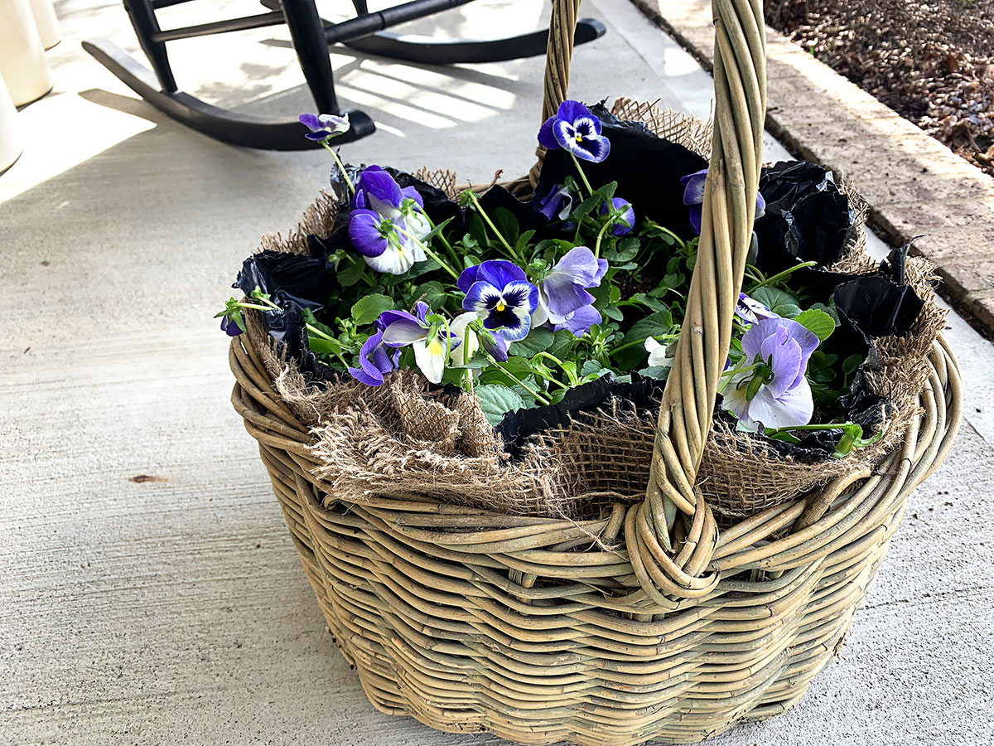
<question>What's the z-distance of the burlap fabric liner seen at (576, 452) from the camera? In meters, please. No need to be exact.</question>
<answer>0.59 meters</answer>
<question>Depth to the flower stem seen at (492, 225), please. In meters, please. No need to be exact.</question>
<answer>0.74 meters</answer>
<question>nearer the camera? the surface at (908, 452) or the surface at (38, 615)</question>
<answer>the surface at (908, 452)</answer>
